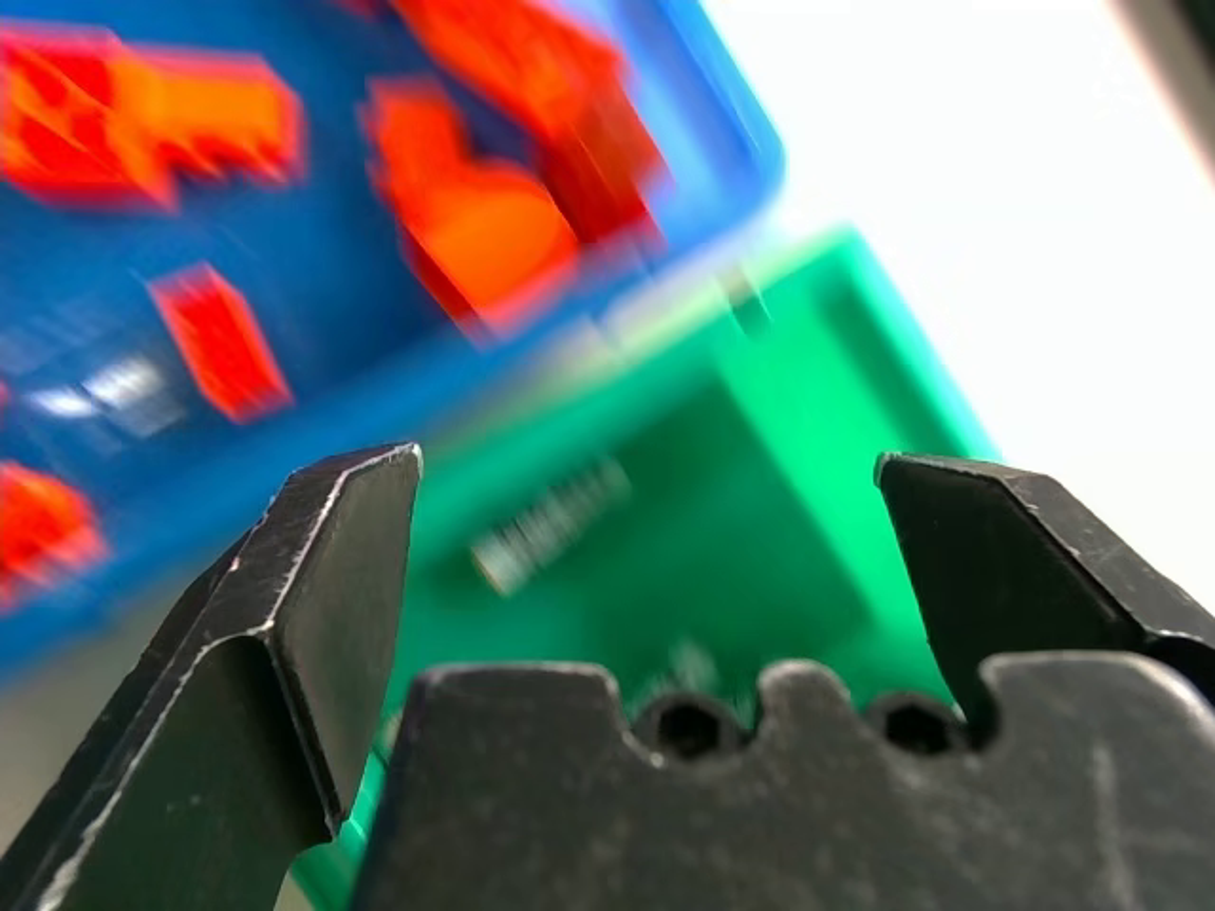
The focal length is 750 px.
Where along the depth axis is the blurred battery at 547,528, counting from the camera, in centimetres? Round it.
Approximately 19 centimetres

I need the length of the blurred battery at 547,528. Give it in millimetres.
Approximately 44 millimetres

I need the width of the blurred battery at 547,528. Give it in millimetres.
Approximately 15 millimetres

